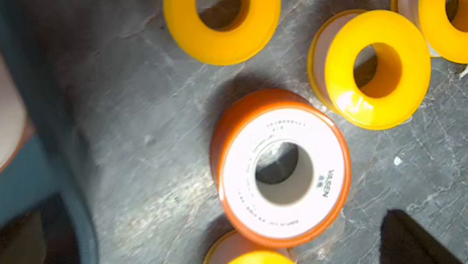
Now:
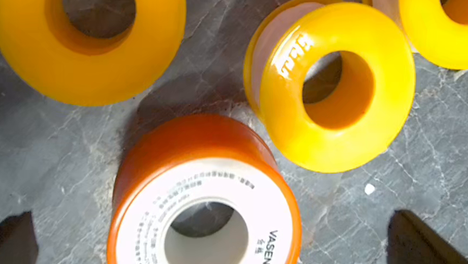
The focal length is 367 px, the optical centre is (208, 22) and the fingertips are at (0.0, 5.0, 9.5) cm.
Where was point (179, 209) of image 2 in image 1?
[267, 145]
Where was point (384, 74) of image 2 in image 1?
[408, 60]
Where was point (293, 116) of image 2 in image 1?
[347, 85]
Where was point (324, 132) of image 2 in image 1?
[368, 99]
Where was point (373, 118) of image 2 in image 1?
[401, 93]
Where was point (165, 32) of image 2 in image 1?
[266, 21]
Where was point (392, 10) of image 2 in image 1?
[414, 17]
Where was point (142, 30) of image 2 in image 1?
[252, 18]
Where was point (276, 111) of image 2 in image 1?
[334, 81]
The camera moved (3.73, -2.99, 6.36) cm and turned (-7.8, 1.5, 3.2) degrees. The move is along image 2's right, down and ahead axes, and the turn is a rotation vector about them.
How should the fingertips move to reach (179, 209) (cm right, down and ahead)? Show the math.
In image 1: (267, 145)
Lens distortion: small
Without the rotation = (267, 145) rotated by (7.8, -1.5, -3.2) degrees = (260, 88)
Shift in y = 88 − 209 = -121 px
Pixels from centre = 88 − 22 = 66 px
Depth = (focal length × move down − pixels from centre × move ahead) ÷ shift = (367 × (-2.99) − 66 × 6.36) ÷ (-121) = (-1097.33 − 419.76) ÷ (-121) = -1517.09 ÷ (-121) = 12.5 cm
Right of the camera ≈ -1.0 cm
Down from the camera ≈ 6.0 cm
Offset = (right, down, depth) − fingertips = (-1.0, 6.0, 12.5) − (0.0, 5.0, 9.5) = (-1.0, 1.0, 3.0) cm
Between the fingers? no
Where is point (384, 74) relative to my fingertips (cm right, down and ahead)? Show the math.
In image 1: (408, 60)
Lens distortion: small
Without the rotation = (408, 60) rotated by (7.8, -1.5, -3.2) degrees = (396, -1)
Shift in y = -1 − 74 = -75 px
Pixels from centre = -1 − 22 = -23 px
Depth = (focal length × move down − pixels from centre × move ahead) ÷ shift = (367 × (-2.99) − (-23) × 6.36) ÷ (-75) = (-1097.33 − (-146.28)) ÷ (-75) = -951.05 ÷ (-75) = 12.7 cm
Right of the camera = (x − centre x) × depth ÷ focal length = (384 − 208) × 12.7 ÷ 367 = 6.1 cm
Down from the camera = (y − centre y) × depth ÷ focal length = (74 − 22) × 12.7 ÷ 367 = 1.8 cm
Offset = (right, down, depth) − fingertips = (6.1, 1.8, 12.7) − (0.0, 5.0, 9.5) = (6.1, -3.2, 3.2) cm
Between the fingers? no
